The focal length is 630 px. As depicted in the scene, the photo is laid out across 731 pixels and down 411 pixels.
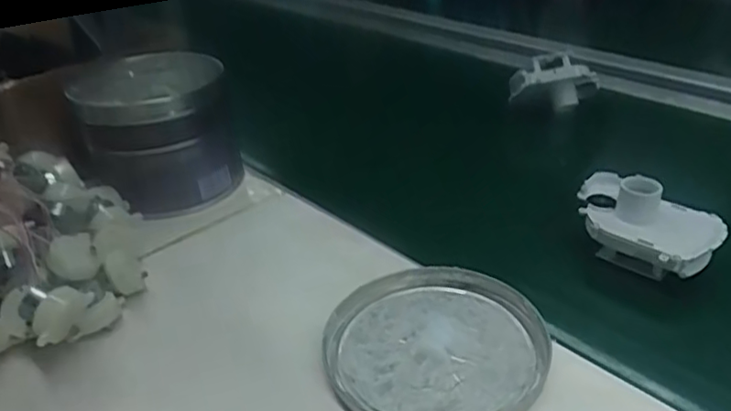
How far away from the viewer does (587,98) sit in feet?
2.260

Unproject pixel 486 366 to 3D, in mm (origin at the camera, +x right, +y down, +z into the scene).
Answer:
(71, 94, 364)

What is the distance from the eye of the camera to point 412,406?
1.125 feet

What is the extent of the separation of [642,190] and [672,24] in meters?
0.879

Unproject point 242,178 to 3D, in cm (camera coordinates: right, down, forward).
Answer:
(-10.9, -2.4, 55.3)

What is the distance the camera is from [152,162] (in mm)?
537

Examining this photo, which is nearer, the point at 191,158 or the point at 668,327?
the point at 191,158

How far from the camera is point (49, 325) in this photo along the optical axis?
370 millimetres

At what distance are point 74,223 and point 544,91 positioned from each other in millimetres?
474

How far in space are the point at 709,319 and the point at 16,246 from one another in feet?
2.056

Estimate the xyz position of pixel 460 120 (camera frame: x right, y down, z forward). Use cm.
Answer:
(15.1, -13.6, 99.5)

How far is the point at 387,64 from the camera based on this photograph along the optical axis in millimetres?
803

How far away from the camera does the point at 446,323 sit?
39.4 centimetres

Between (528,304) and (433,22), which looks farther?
(433,22)

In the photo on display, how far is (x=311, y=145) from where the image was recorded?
82.7cm

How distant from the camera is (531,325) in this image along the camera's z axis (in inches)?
15.08

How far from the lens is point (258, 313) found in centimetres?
40.2

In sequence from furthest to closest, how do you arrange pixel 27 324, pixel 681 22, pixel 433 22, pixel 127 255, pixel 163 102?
pixel 681 22, pixel 433 22, pixel 163 102, pixel 127 255, pixel 27 324

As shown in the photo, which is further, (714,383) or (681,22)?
(681,22)

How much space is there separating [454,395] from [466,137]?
2.490ft

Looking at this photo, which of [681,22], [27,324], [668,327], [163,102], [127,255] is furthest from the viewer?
[681,22]

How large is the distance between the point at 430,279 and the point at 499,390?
0.097 meters
